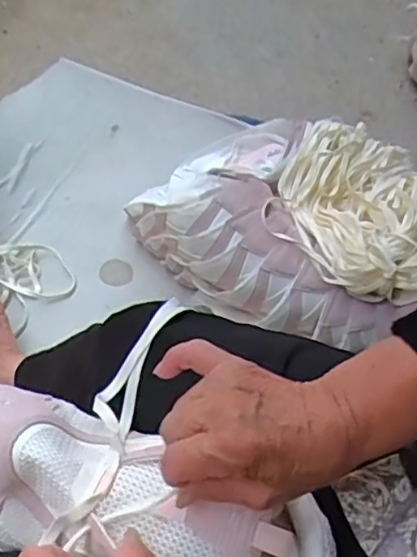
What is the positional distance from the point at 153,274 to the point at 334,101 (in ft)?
1.79

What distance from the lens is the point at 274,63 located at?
1243 millimetres

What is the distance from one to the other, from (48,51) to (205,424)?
3.588ft

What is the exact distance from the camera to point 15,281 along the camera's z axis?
92.3 centimetres

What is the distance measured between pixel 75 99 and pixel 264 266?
1.883ft

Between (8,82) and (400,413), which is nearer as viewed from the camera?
(400,413)

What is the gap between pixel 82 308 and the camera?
2.978 ft

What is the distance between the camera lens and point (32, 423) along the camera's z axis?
39.9 cm

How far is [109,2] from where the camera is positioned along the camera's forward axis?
130.1 centimetres

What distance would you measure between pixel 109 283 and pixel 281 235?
0.955 ft

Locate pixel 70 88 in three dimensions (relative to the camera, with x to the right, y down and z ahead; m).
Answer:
(-0.249, -0.343, 1.164)

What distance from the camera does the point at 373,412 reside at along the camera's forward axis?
1.051 feet

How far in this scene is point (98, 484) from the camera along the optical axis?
1.236 ft

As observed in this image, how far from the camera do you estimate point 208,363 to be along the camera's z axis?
364 millimetres

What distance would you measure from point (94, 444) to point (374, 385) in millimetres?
198

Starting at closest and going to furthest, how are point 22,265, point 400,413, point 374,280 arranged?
point 400,413 < point 374,280 < point 22,265

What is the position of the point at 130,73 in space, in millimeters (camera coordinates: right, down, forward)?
(-146, -383, 1197)

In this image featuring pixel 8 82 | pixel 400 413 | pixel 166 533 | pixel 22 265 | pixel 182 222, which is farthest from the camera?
pixel 8 82

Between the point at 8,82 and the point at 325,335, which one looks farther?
the point at 8,82

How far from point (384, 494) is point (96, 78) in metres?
1.00

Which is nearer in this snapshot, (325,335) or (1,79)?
(325,335)

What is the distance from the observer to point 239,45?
1.24m

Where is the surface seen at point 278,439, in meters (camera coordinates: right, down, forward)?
(0.036, 0.084, 0.316)
